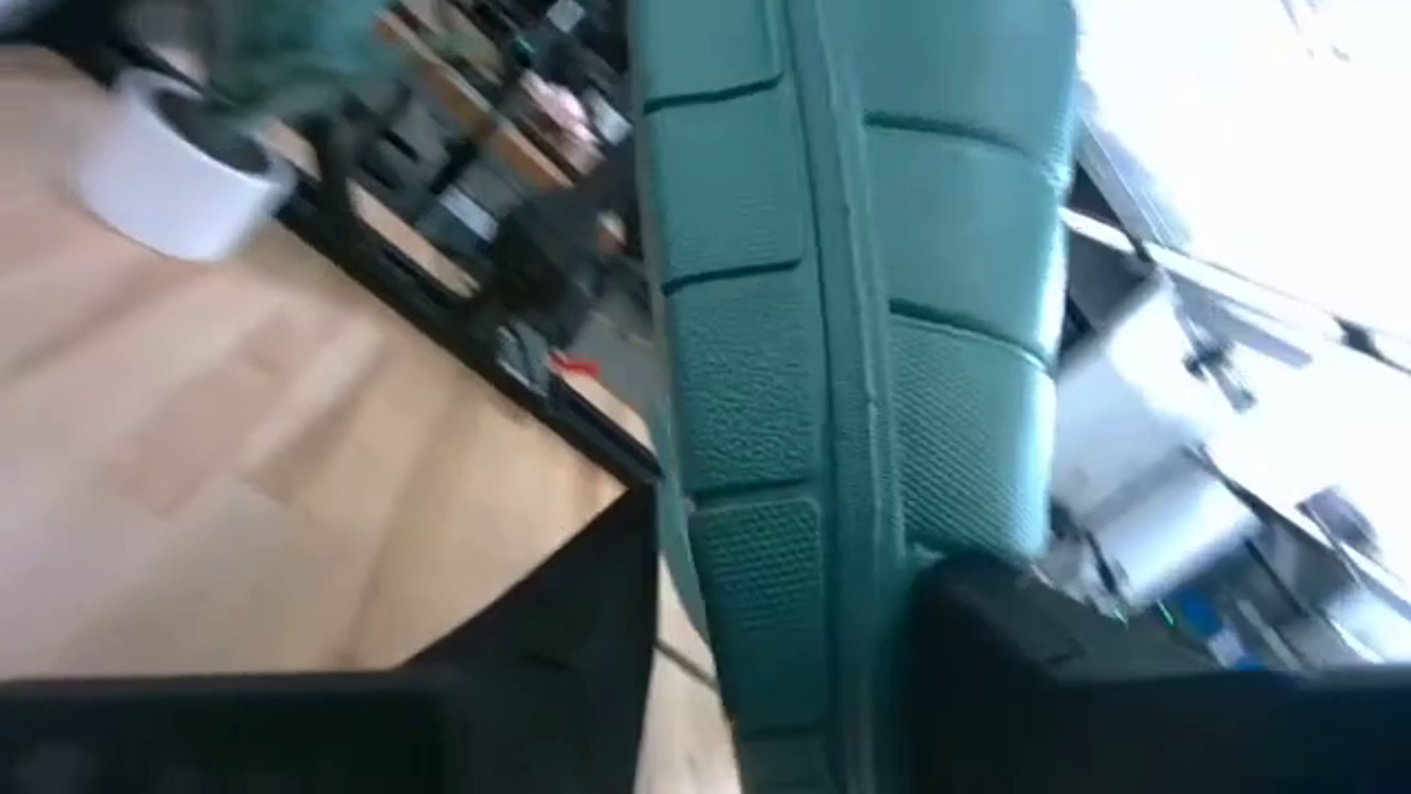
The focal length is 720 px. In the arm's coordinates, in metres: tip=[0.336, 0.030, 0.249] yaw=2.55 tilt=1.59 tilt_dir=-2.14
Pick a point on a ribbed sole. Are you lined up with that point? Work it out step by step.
Ribbed sole: pixel (849, 331)
Spot straight below the gripper: below the image
Gap right in the image ≈ -0.019 m
Gap up in the image ≈ -0.018 m (measured in the arm's xy plane; from this camera angle, the point appears above the landing spot)
Image right, in the arm's axes = (cos(yaw), sin(yaw)) = (cos(2.55), sin(2.55)) = (-0.830, 0.558)
Image up, in the arm's axes = (-sin(yaw), cos(yaw)) = (-0.558, -0.830)
Move = gap right × image right + gap up × image up = -0.019 × (-0.830, 0.558) + (-0.018) × (-0.558, -0.830) = (0.026, 0.004) m
Goal = tip + move = (0.336, 0.030) + (0.026, 0.004) = (0.362, 0.034) m
Length of the move = √(0.026² + 0.004²) = 0.026 m
Lined up (within 0.02 m)? 0.026 ≥ 0.02, so no
